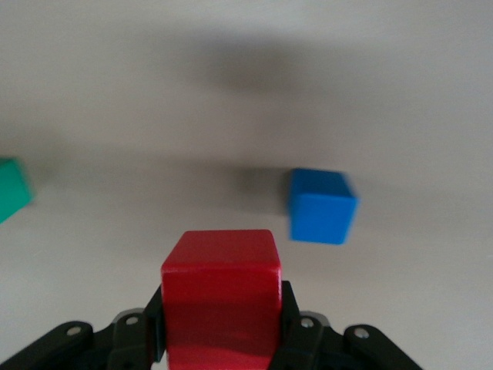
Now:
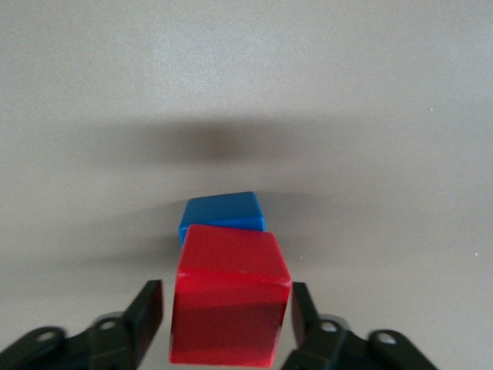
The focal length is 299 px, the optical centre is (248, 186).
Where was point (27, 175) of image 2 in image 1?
[188, 124]
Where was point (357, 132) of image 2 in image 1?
[441, 147]
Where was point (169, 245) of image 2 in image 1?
[272, 195]
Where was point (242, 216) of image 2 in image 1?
[345, 194]
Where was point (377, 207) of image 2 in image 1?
[434, 205]
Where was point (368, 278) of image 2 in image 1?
[406, 252]
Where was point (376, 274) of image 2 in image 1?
[413, 251]
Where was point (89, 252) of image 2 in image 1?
[214, 187]
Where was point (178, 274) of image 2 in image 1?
moved
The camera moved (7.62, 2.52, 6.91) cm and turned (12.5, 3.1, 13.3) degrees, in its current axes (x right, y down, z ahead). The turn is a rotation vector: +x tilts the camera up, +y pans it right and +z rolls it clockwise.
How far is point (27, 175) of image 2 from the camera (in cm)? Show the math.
Same point in image 1: (188, 124)
Lens distortion: small
Without the rotation = (188, 124) rotated by (-12.5, -3.1, -13.3) degrees = (167, 206)
Parallax in x = 167 - 27 = 140 px
Pixels from centre = 167 - 248 = -81 px
Depth = (focal length * move right - pixels from centre * move ahead) / parallax = (299 * 7.62 - (-81) * 6.91) / 140 = (2278.38 - (-559.71)) / 140 = 2838.09 / 140 = 20.3 cm
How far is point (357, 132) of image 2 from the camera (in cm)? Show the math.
Same point in image 1: (441, 147)
Lens distortion: small
Without the rotation = (441, 147) rotated by (-12.5, -3.1, -13.3) degrees = (410, 173)
Parallax in x = 410 - 357 = 53 px
Pixels from centre = 410 - 248 = 162 px
Depth = (focal length * move right - pixels from centre * move ahead) / parallax = (299 * 7.62 - 162 * 6.91) / 53 = (2278.38 - 1119.42) / 53 = 1158.96 / 53 = 21.9 cm
